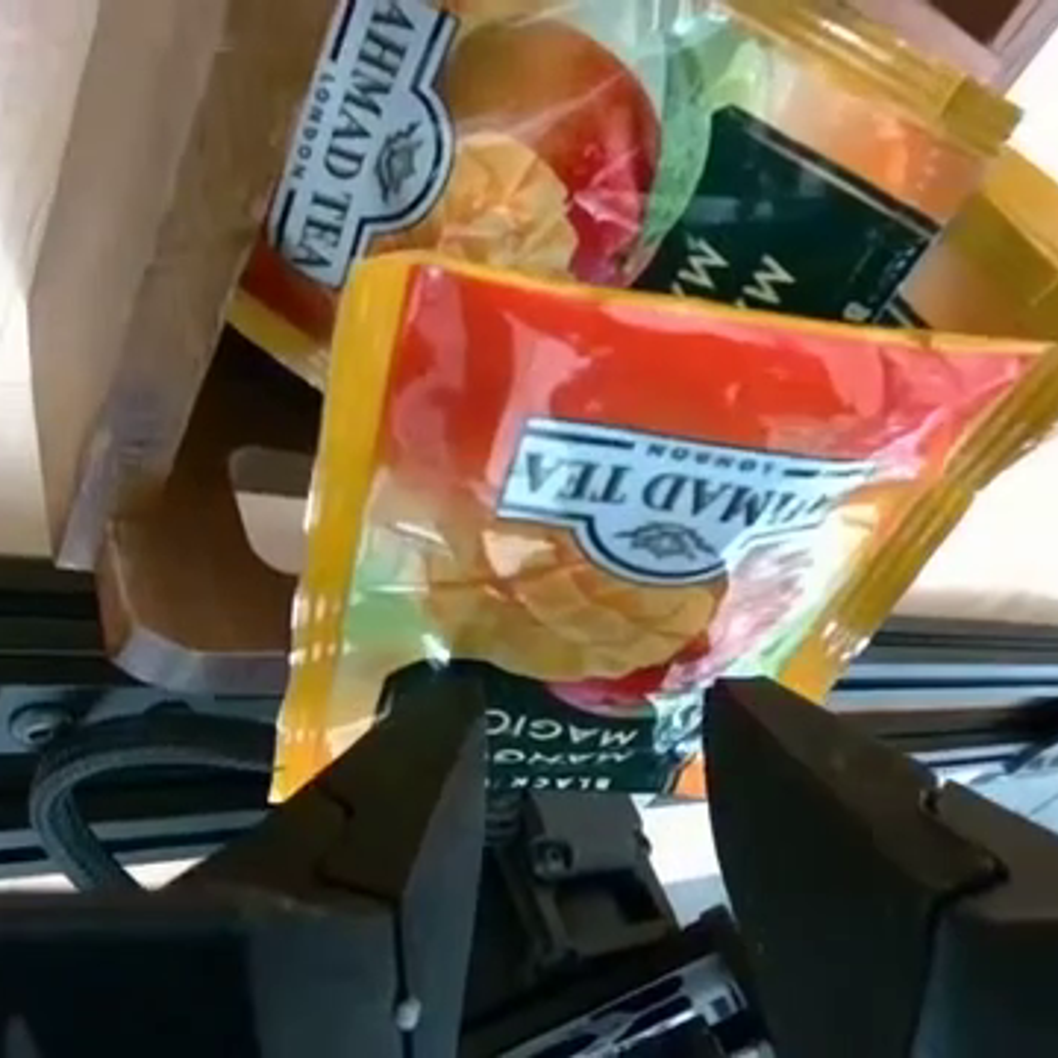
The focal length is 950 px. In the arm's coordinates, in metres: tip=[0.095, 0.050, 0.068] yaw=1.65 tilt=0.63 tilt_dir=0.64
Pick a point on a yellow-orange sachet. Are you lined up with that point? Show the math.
Yellow-orange sachet: pixel (645, 501)
Spot straight below the gripper: (594, 693)
Offset right in the picture ≈ 0.006 m
Offset up in the picture ≈ 0.026 m
Picture right, in the arm's axes = (cos(yaw), sin(yaw)) = (cos(1.65), sin(1.65)) = (-0.079, 0.997)
Picture up, in the arm's axes = (-sin(yaw), cos(yaw)) = (-0.997, -0.079)
Move = offset right × picture right + offset up × picture up = 0.006 × (-0.079, 0.997) + 0.026 × (-0.997, -0.079) = (-0.026, 0.004) m
Target = tip + move = (0.095, 0.050) + (-0.026, 0.004) = (0.069, 0.054) m
Length of the move = √((-0.026)² + 0.004²) = 0.026 m
Lined up (within 0.02 m)? 0.026 ≥ 0.02, so no
